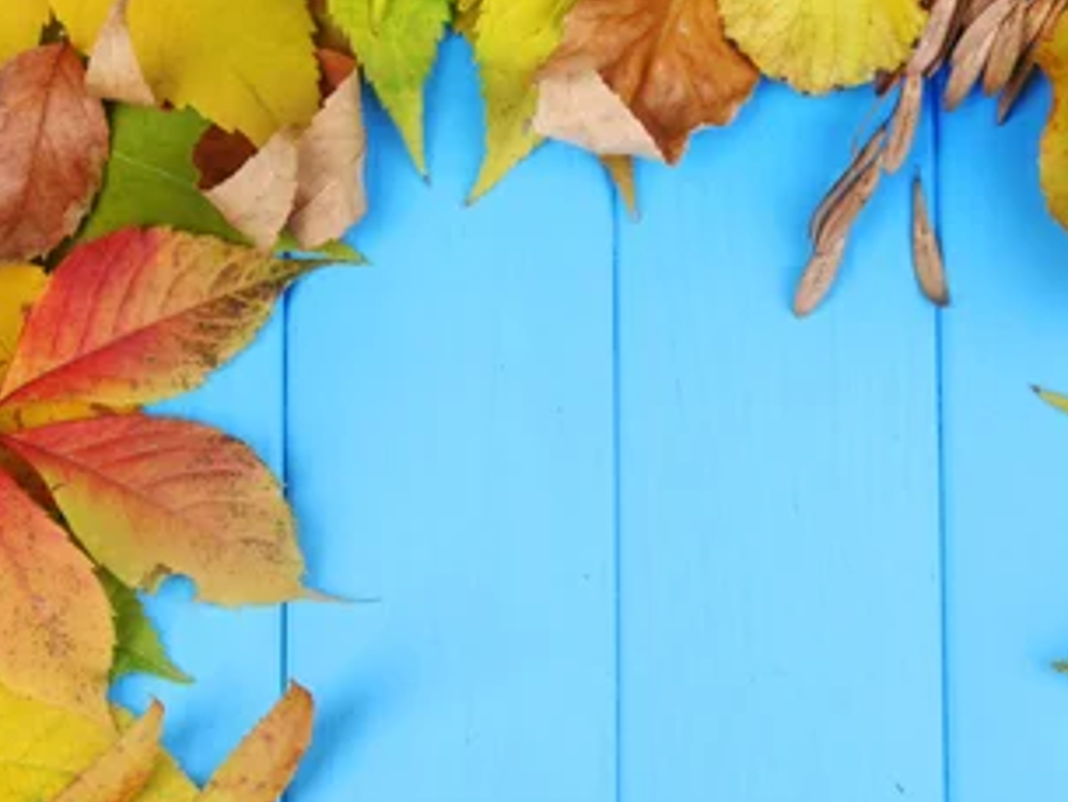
> Give the depth of the orange leaf with dark spots seen at (138, 320) relative to the camera. Round it.
The camera is 27 inches from the orange leaf with dark spots seen at (138, 320).
> What depth does the camera see the spot at (120, 579) at? Round it.
27 inches.
> how far the orange leaf with dark spots seen at (138, 320) from the spot at (733, 628)
Round it.
I'd say 6 inches.
> Work out how far the spot at (614, 337) is from the spot at (120, 579). Round it.
About 5 inches apart.
> Tell me if the spot at (768, 85) is beyond 42 inches from the camera. True or false?
false
> distance from camera to the spot at (614, 337)? Round it.
27 inches from the camera.
> Please tell me the depth of the spot at (733, 628) as seen from the camera. Round it.
Roughly 27 inches from the viewpoint.
